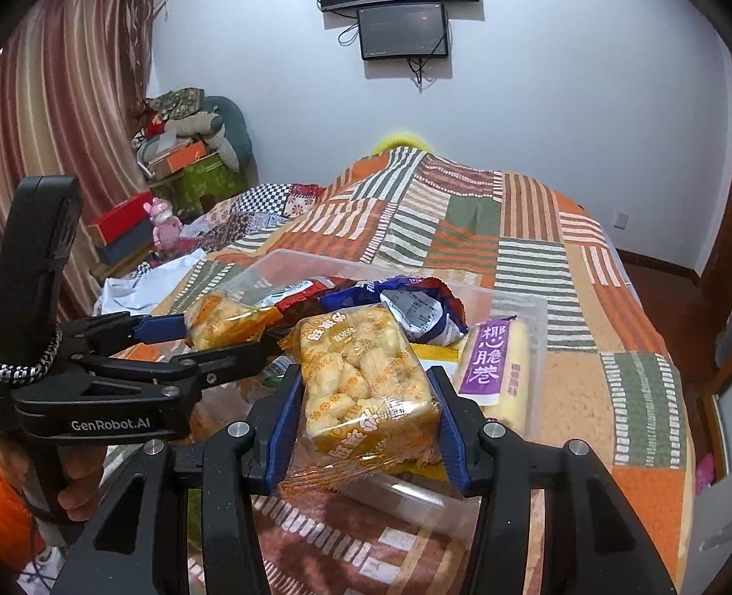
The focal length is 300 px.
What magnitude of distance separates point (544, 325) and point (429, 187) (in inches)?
18.26

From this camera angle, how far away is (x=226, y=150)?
1.365m

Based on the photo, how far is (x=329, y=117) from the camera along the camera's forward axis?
1326 millimetres

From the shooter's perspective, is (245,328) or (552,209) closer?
(245,328)

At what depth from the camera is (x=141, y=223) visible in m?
0.861

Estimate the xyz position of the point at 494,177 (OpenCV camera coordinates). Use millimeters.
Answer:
(304, -284, 610)

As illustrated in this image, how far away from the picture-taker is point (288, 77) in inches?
47.61

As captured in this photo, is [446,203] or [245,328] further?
[446,203]

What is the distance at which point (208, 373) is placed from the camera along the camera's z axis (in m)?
0.114

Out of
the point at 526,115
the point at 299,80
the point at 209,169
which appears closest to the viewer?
the point at 526,115

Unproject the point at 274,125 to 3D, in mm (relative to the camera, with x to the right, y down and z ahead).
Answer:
(-515, -976, 1412)

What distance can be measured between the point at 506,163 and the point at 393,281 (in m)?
1.405

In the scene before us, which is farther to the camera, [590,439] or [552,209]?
[552,209]

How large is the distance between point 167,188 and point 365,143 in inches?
43.16

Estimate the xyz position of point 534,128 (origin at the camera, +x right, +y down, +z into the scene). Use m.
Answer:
(0.795, -0.804, 1.063)

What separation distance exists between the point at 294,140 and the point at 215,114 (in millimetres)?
507

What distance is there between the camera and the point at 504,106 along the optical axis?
104.9 centimetres

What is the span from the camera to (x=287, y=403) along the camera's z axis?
90 millimetres

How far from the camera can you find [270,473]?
0.064m

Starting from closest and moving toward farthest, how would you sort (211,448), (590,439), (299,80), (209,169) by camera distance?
(211,448) < (590,439) < (299,80) < (209,169)

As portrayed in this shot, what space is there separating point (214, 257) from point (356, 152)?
1.252 metres

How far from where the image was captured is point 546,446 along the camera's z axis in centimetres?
6.7

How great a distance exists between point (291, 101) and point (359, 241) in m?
1.324
